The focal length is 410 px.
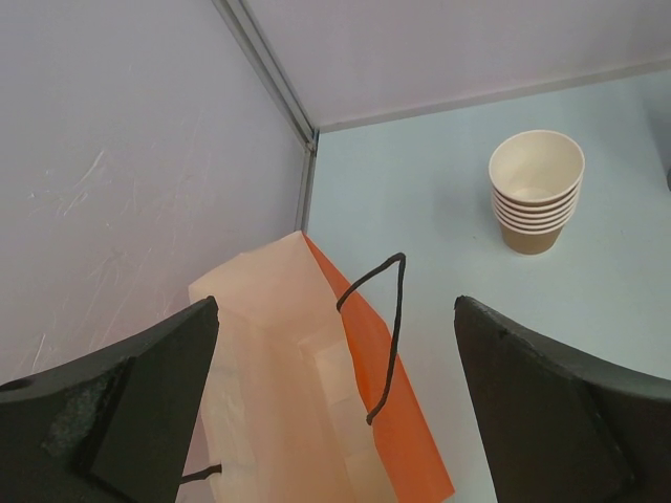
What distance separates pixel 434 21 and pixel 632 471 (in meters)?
0.632

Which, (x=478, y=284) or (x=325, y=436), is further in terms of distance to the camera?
(x=478, y=284)

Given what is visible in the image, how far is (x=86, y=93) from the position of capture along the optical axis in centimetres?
35.3

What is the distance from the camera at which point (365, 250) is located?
61.2cm

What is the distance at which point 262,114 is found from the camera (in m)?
0.646

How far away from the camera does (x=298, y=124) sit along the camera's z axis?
74.5 centimetres

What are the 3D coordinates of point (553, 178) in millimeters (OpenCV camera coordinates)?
(239, -85, 455)

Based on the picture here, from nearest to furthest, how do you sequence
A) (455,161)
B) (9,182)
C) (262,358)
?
(9,182) < (262,358) < (455,161)

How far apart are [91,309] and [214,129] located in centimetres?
28.0

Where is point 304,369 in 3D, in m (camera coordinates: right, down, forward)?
(-0.043, 0.141, 0.503)

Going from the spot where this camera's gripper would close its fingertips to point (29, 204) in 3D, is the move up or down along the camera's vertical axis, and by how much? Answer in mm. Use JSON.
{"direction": "up", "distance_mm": 55}

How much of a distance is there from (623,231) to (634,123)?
0.559ft

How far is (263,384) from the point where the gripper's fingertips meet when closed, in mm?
265

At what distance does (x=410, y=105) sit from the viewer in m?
0.711

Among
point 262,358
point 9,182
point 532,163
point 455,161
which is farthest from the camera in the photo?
point 455,161

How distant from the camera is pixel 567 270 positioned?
500mm

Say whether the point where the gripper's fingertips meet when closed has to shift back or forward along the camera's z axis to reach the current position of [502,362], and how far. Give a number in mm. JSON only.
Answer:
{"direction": "back", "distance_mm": 44}

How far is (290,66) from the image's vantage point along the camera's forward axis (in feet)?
2.167

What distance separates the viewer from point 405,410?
0.387 m

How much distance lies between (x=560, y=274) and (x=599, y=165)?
170 mm

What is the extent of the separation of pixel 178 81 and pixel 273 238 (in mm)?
262

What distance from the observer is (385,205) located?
0.634 meters

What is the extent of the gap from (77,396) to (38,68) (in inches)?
13.91

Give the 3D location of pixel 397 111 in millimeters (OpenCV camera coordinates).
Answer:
(103, -251, 716)

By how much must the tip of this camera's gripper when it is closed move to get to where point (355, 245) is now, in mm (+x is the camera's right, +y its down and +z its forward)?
(27, -31, 472)

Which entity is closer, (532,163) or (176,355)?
(176,355)
